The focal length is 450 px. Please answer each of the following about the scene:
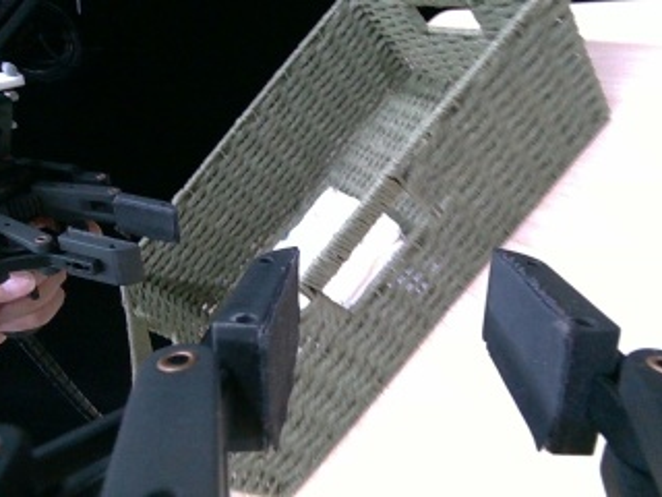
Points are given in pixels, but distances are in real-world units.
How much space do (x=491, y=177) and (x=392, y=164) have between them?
79mm

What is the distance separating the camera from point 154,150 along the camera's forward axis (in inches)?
39.72

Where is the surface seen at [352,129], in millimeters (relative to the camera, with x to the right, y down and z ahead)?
(26, -138, 521)

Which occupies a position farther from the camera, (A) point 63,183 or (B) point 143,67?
(B) point 143,67

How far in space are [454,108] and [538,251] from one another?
120 mm

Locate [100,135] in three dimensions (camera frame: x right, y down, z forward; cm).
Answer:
(-48.2, -23.7, 95.9)

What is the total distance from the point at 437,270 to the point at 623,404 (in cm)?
24.8

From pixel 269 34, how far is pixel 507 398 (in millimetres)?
935

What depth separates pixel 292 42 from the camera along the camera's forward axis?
1.00 meters

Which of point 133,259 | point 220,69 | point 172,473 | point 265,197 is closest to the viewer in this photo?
point 172,473

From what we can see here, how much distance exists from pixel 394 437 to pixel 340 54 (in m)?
0.38

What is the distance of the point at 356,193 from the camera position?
1.540 ft

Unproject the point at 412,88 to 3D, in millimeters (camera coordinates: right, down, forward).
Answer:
(92, -180, 501)

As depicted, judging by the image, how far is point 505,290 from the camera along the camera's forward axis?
90 millimetres

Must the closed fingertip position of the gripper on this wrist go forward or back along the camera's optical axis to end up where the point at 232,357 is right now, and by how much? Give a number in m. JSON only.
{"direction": "back", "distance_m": 0.041}

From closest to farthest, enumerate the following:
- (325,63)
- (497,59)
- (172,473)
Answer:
(172,473) < (497,59) < (325,63)

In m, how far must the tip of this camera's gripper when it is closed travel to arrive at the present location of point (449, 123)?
0.18

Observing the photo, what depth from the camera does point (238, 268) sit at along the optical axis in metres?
0.53

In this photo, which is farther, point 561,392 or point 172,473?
point 561,392

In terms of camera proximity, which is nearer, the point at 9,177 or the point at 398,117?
the point at 9,177

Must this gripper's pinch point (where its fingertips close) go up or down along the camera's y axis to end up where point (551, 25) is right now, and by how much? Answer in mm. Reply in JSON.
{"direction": "up", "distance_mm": 142}

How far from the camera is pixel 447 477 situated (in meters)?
0.27

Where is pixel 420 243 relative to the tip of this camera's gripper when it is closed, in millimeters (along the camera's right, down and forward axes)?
(46, -10, 183)

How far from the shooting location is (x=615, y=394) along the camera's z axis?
0.07 meters

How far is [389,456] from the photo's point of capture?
0.30 meters

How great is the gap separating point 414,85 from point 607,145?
24.2 cm

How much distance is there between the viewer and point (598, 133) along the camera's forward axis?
32.2 cm
